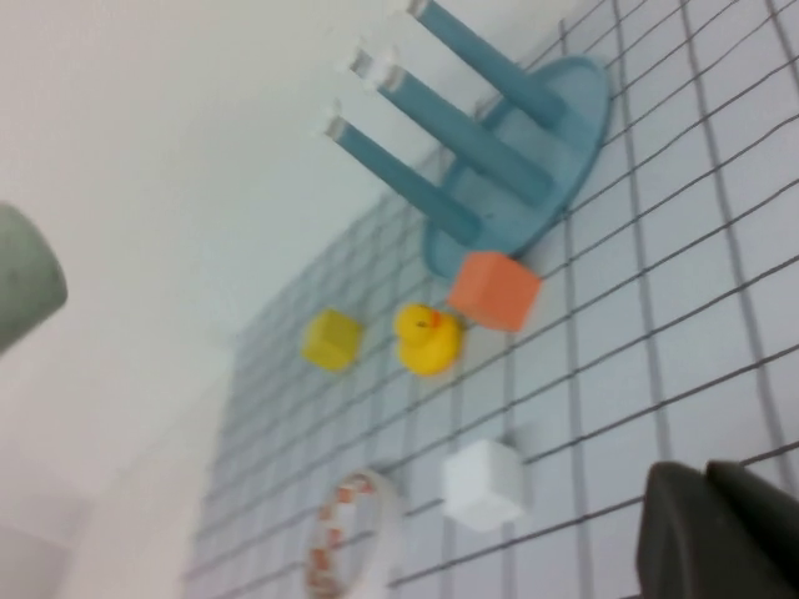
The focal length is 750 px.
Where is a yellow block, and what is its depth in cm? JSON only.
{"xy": [333, 341], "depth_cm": 60.9}
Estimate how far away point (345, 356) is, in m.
0.609
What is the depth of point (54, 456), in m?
1.262
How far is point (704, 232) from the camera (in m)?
0.349
